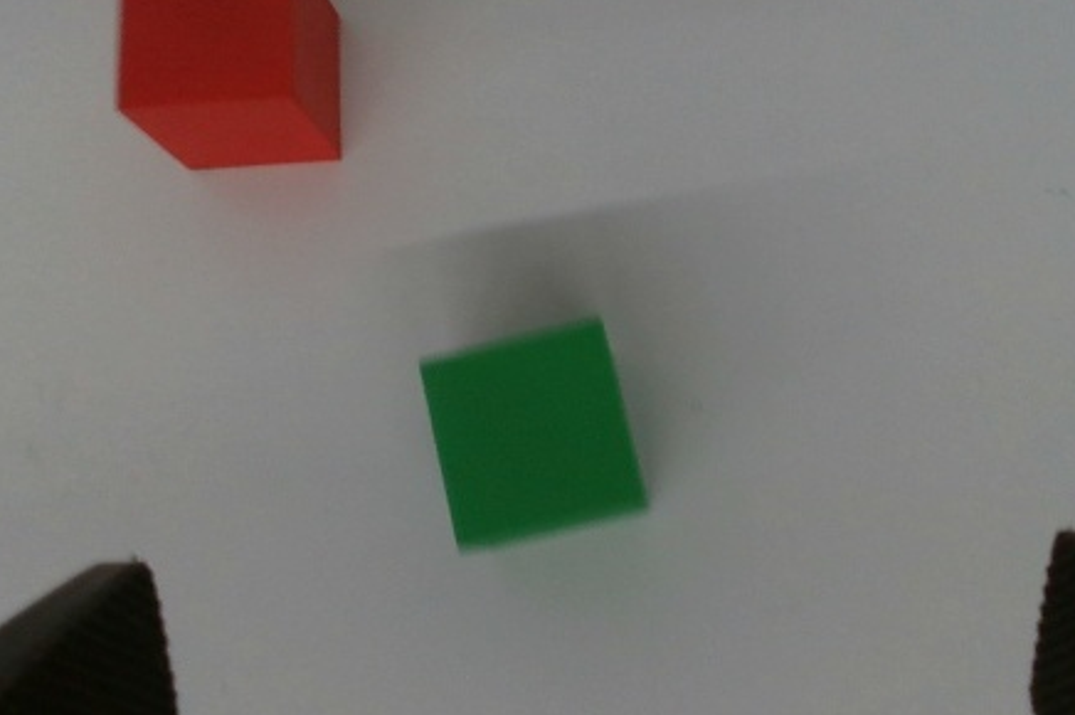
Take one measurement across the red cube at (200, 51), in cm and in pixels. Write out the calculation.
Real size ≈ 6.5 cm
Opposite edges: (119, 51), (339, 51)
Size in the image = 339 - 119 = 220 px
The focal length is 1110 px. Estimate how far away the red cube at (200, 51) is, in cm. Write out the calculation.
Depth = focal length × real size / size in the image = 1110 × 6.5 / 220 = 32.8 cm
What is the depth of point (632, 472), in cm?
27.6
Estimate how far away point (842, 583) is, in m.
0.315
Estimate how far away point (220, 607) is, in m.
0.331
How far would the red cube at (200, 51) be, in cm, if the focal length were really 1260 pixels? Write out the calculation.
Depth = focal length × real size / size in the image = 1260 × 6.5 / 220 = 37.2 cm
